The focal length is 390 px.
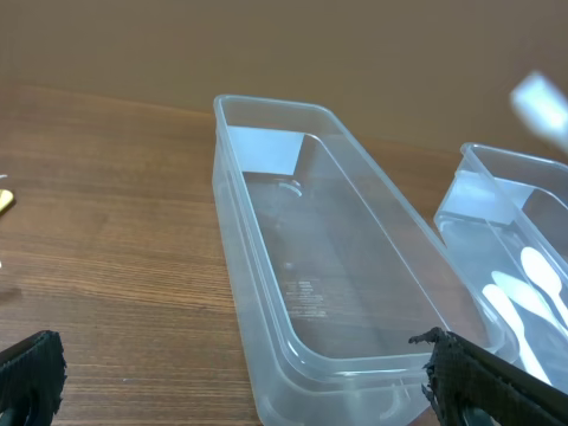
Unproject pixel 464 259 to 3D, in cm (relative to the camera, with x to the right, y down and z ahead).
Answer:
(19.2, 5.0, 42.9)

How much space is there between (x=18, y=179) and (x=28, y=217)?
0.213 ft

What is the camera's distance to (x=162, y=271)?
316 mm

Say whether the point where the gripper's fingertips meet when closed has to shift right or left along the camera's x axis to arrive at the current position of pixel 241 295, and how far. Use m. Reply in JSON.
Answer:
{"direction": "left", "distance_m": 0.022}

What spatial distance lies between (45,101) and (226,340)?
1.460 feet

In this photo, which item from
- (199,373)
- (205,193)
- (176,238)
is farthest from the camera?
(205,193)

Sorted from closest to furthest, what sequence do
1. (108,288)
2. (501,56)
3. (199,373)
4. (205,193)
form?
(199,373) → (108,288) → (205,193) → (501,56)

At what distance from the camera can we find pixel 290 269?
1.164 ft

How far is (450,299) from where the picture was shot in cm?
25.4

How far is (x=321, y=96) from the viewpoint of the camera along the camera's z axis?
0.602 metres

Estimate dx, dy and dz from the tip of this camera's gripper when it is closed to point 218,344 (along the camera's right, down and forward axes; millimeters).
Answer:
(-38, 62, 180)

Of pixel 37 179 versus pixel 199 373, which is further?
pixel 37 179

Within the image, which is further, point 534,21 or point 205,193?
point 534,21

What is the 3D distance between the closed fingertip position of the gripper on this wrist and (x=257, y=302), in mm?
124

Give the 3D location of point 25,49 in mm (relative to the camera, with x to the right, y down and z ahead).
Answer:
(-367, -233, 510)

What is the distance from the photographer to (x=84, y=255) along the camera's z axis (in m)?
0.308

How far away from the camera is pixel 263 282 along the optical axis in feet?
0.677

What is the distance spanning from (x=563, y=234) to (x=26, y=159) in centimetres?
58.9

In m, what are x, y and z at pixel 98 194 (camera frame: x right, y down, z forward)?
(-0.189, -0.019, 0.374)

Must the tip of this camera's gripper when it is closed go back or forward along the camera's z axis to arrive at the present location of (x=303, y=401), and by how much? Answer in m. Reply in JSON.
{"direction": "forward", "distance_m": 0.107}

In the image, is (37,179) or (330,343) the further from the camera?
(37,179)

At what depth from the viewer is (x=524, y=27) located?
0.566 metres

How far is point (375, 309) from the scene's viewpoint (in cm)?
34.2

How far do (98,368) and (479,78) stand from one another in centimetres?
63.5

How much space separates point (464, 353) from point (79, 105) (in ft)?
1.873

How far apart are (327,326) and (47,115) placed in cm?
43.8

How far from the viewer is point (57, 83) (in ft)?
1.785
